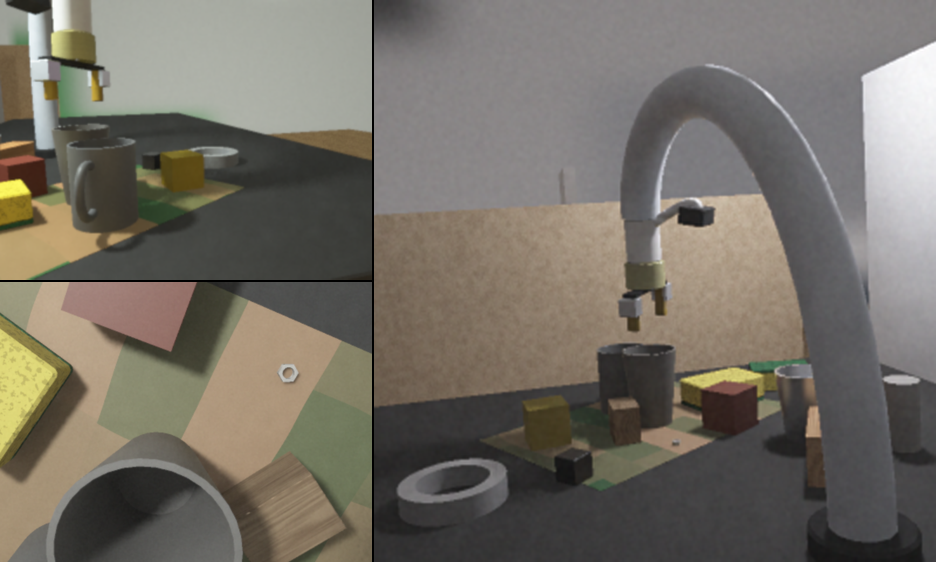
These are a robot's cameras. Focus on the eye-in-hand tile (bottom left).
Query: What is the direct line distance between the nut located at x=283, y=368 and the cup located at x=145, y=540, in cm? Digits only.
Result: 12.2
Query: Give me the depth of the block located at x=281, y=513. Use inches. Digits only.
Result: 9.3
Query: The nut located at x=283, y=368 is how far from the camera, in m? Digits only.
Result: 0.265
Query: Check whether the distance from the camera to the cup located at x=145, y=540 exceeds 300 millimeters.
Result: Nope
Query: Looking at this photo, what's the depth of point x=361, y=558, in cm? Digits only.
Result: 29.2
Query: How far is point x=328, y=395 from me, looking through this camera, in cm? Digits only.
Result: 27.3
